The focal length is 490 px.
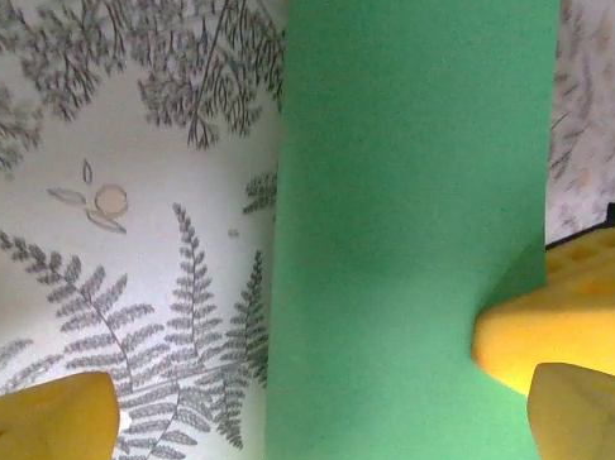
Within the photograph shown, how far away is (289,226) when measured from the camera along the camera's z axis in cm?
12.2

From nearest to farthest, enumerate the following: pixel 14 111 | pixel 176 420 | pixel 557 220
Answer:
pixel 14 111
pixel 176 420
pixel 557 220

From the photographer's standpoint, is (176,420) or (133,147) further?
(176,420)

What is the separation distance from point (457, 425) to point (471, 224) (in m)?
0.052

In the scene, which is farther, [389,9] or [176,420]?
[176,420]

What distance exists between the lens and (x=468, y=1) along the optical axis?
108 millimetres

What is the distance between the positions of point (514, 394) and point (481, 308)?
0.026m

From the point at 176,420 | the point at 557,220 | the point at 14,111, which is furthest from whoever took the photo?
the point at 557,220

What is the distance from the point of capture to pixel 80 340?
0.391 ft

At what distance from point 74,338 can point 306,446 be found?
6.4 cm

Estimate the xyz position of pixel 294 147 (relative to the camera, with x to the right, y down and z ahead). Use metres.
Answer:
(-0.003, -0.020, 0.118)

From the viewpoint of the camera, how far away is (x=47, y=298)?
0.113m

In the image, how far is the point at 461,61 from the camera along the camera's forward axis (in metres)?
0.110

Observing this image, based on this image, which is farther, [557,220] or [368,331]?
[557,220]

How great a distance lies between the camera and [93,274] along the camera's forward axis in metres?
0.118

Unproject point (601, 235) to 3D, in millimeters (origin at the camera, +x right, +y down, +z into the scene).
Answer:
(89, 2, 146)

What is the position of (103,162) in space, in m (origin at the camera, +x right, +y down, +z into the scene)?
(-0.047, -0.016, 0.114)

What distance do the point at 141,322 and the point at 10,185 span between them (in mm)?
45

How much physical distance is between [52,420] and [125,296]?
50 mm

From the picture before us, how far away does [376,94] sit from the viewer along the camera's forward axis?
0.110 metres

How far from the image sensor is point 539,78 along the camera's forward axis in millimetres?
116

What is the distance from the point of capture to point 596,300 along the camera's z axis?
0.111 metres
